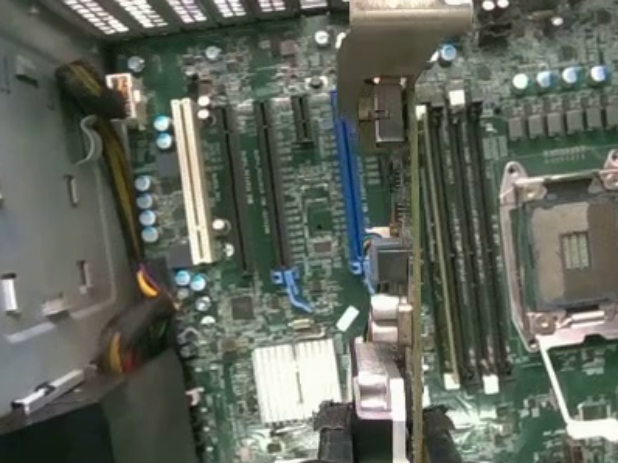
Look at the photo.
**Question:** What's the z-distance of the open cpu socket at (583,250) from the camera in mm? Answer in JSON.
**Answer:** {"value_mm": 325}

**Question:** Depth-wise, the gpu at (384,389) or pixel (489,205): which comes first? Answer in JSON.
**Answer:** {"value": "gpu at (384,389)"}

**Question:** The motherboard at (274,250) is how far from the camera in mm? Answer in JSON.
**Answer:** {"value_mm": 335}

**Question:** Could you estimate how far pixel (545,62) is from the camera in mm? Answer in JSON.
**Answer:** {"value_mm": 326}

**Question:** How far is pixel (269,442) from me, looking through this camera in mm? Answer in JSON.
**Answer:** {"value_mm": 339}

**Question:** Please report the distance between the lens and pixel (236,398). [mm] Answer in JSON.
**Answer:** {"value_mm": 341}

